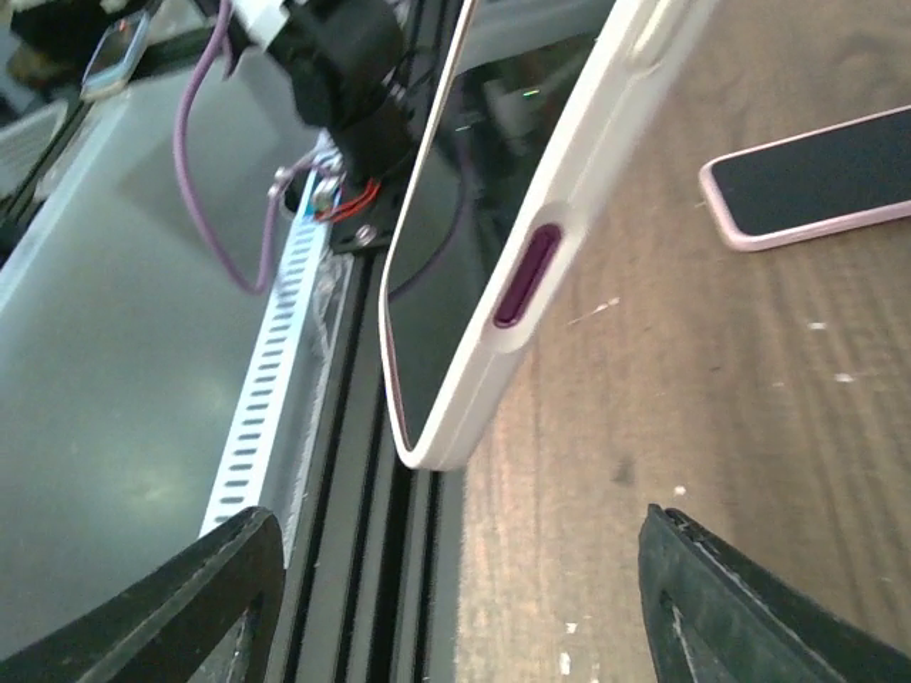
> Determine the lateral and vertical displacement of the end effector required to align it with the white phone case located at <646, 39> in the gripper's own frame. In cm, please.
right by 2.2 centimeters, then up by 7.6 centimeters
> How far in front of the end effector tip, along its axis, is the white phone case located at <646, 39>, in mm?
5 millimeters
